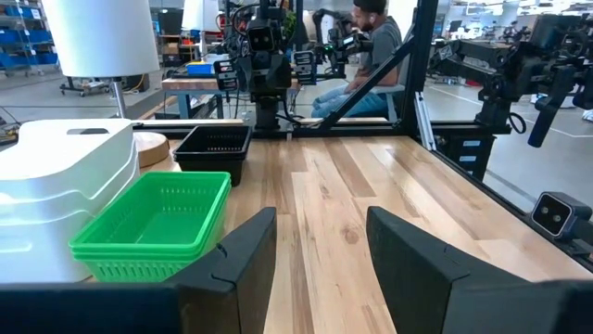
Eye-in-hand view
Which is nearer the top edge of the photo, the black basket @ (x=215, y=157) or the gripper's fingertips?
The black basket @ (x=215, y=157) is closer to the top edge than the gripper's fingertips.
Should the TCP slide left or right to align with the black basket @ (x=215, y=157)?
Left, judging by the image.
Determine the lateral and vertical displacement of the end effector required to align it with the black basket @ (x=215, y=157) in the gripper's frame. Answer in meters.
It's 0.148 m to the left and 0.093 m down in the gripper's frame.
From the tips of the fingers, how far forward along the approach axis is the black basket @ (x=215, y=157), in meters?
0.371 m in the pointing direction.
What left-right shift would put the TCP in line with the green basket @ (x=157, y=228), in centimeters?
About 19.5 cm to the left, I think.
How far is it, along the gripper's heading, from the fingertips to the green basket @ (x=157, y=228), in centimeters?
Still 24.4 cm.
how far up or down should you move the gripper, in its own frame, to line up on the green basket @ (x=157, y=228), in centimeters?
Go 15.0 cm down.
